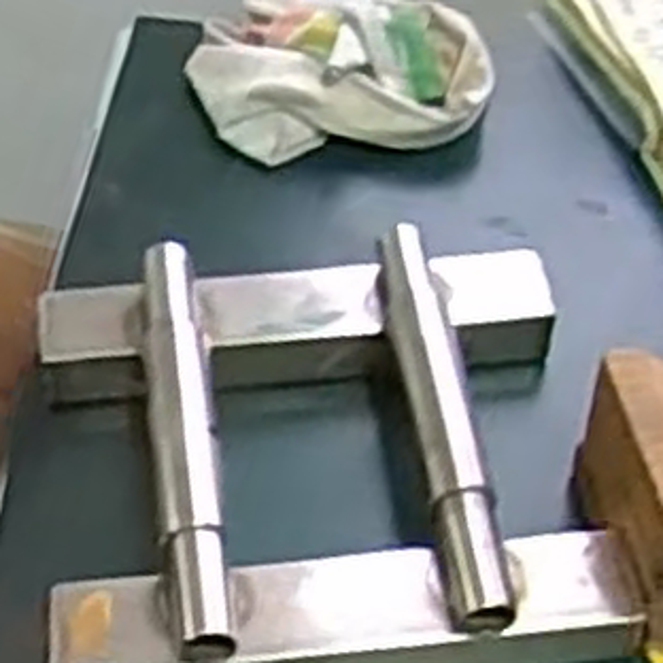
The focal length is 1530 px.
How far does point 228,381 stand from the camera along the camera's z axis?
596mm

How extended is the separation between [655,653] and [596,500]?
57 mm

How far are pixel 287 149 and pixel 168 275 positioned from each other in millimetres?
135

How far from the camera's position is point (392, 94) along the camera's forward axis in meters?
0.690

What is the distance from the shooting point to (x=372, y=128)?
0.690 m

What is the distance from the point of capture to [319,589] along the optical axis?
502mm

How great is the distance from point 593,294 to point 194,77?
209 mm

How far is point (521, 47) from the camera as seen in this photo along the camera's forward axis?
749mm

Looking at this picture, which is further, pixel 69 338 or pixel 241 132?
pixel 241 132

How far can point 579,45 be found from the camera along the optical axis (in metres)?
0.729

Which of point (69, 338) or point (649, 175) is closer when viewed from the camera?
point (69, 338)

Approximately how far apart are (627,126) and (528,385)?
14.9 centimetres

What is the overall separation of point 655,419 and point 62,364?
0.723 feet

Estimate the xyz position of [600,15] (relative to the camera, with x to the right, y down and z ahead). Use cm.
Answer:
(12.5, -14.6, 73.2)

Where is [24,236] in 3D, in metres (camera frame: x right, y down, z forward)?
(-0.216, -0.066, 1.084)

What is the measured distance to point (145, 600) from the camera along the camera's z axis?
0.500 m

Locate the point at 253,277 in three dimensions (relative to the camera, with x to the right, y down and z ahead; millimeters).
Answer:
(-30, -21, 602)

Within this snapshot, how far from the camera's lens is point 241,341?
0.583 m

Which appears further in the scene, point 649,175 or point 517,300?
point 649,175

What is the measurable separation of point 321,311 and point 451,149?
0.143 meters

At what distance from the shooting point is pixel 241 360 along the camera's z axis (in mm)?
590
